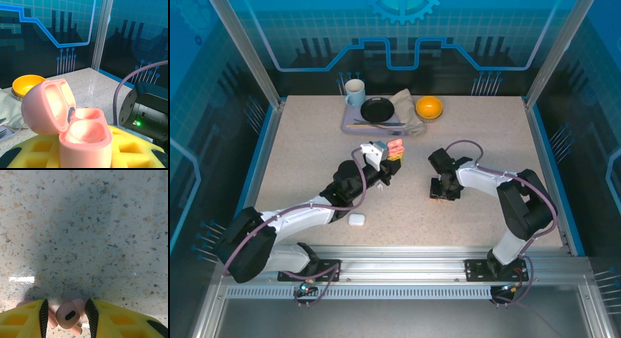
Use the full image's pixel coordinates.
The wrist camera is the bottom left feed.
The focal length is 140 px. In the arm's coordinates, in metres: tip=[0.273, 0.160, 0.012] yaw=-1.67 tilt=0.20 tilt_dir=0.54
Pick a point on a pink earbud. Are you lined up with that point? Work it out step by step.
Pink earbud: at (69, 314)
Where the gripper would land: (67, 306)
Offset right in the picture ≈ 0.002 m
Offset up in the picture ≈ -0.001 m
Picture right, in the arm's axes = (cos(yaw), sin(yaw)) = (cos(-1.67), sin(-1.67)) = (-0.099, -0.995)
Picture up, in the arm's axes = (-sin(yaw), cos(yaw)) = (0.995, -0.099)
Move = offset right × picture right + offset up × picture up = 0.002 × (-0.099, -0.995) + (-0.001) × (0.995, -0.099) = (-0.001, -0.002) m
Target = tip + move = (0.273, 0.160) + (-0.001, -0.002) = (0.272, 0.158) m
Distance to move = √((-0.001)² + (-0.002)²) = 0.002 m
Lined up (within 0.02 m)? 0.002 < 0.02, so yes
